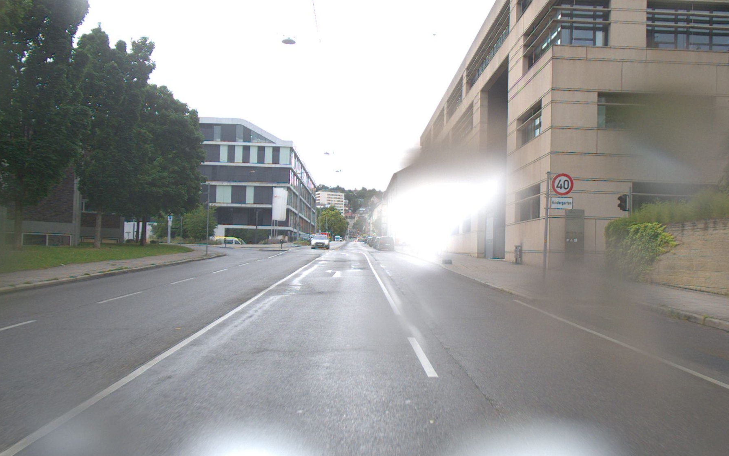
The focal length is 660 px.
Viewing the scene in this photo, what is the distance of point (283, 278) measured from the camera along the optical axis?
2235cm

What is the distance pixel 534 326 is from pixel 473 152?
4369 centimetres

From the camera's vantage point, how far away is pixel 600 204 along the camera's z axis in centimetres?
3217

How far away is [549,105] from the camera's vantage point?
3277 centimetres

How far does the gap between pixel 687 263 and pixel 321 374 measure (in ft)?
54.4

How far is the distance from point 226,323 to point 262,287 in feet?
25.1

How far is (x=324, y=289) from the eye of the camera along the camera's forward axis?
18075mm

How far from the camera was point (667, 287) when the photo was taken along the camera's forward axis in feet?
65.2

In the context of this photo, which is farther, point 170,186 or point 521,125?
point 170,186

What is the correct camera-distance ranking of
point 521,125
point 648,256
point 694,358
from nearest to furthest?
point 694,358 → point 648,256 → point 521,125

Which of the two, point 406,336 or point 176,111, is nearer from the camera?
point 406,336

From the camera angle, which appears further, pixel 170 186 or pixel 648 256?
pixel 170 186

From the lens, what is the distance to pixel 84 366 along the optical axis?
302 inches

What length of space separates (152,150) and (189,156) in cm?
421

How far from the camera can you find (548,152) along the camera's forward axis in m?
32.7

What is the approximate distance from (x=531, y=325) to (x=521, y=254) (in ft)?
86.1

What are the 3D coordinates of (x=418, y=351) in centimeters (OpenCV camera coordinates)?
(71, 155, 869)

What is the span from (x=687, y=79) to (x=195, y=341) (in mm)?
30860

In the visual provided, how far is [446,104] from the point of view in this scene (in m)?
71.7

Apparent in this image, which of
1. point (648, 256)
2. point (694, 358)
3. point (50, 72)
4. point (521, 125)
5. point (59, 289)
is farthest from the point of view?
point (521, 125)

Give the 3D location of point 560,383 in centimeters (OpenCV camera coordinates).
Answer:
(212, 160, 709)

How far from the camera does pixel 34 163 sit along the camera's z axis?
3169 cm

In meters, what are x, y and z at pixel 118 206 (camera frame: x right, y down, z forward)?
(-18.24, -1.55, 49.39)
